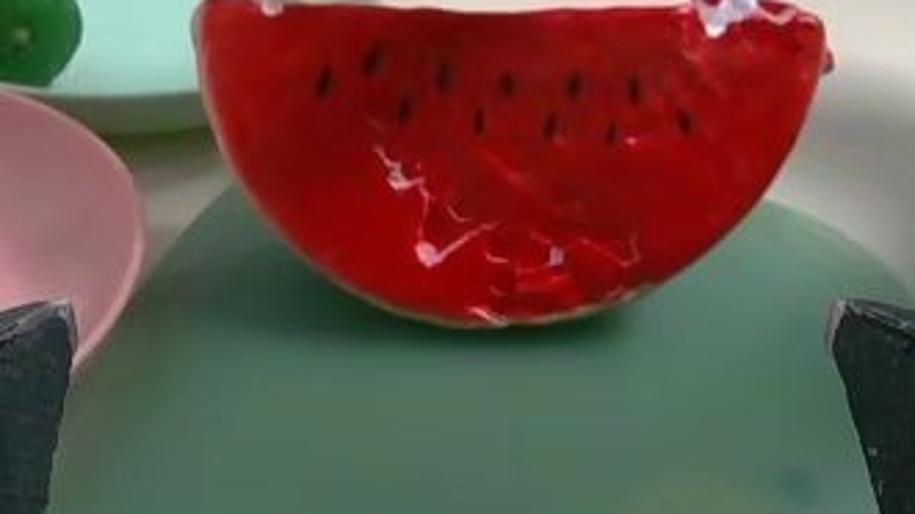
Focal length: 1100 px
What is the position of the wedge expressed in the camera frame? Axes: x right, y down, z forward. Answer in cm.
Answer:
(3.8, -2.2, 27.4)
